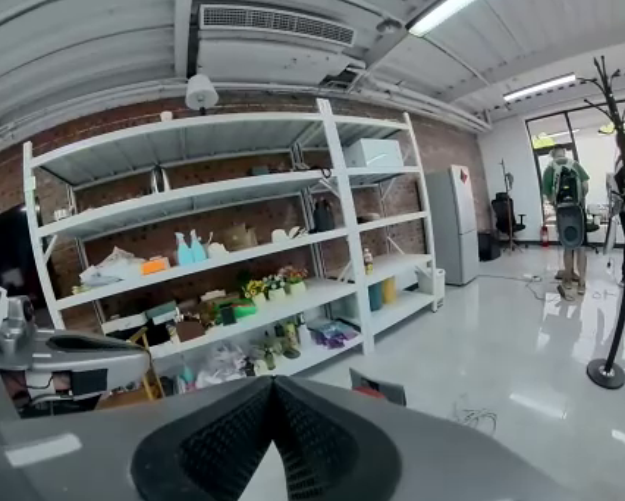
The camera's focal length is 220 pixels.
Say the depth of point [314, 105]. Approx. 222.5 cm.
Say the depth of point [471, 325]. Approx. 170.2 cm.
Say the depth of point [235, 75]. Approx. 162.1 cm.
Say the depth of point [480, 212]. Approx. 412.1 cm.
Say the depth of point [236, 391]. Approx. 8.2 cm.
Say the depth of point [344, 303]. Approx. 197.3 cm.
